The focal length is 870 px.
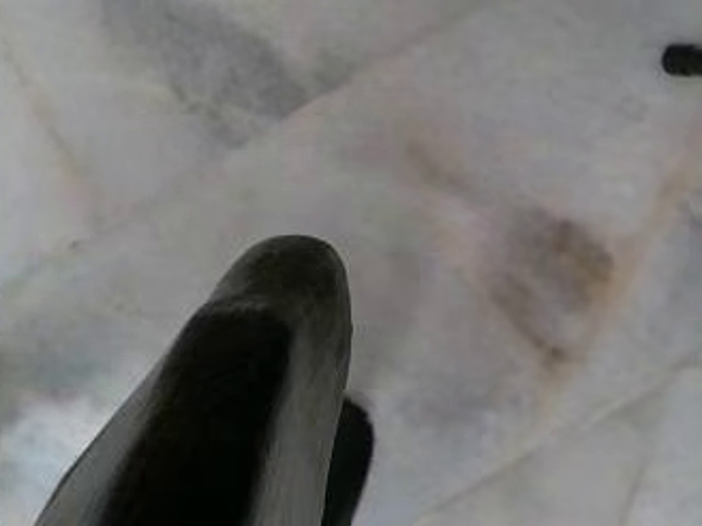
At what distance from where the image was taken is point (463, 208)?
0.657 meters

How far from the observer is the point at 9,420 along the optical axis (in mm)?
690

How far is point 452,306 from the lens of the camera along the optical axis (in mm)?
663

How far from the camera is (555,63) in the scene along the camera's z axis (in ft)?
2.120

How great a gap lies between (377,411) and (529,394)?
11.7 centimetres

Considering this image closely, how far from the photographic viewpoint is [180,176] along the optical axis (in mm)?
671

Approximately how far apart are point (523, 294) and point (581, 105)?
152mm

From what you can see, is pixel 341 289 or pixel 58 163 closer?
pixel 341 289

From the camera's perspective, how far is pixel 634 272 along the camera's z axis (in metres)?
0.652

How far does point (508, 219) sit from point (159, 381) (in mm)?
596

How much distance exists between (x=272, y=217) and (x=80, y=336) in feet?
0.569

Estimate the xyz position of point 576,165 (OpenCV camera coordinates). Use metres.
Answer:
(0.174, -0.074, 0.650)

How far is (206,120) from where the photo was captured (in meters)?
0.667

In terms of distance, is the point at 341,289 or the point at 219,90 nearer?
the point at 341,289

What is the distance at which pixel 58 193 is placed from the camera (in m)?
0.678

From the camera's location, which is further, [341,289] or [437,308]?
[437,308]

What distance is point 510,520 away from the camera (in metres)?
0.671

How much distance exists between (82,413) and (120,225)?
0.147 m

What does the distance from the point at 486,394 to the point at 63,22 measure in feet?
1.421

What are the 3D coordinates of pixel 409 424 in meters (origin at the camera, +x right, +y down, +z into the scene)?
(0.046, 0.124, 0.671)

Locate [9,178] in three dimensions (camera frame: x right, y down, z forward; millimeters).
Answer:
(-260, -65, 680)
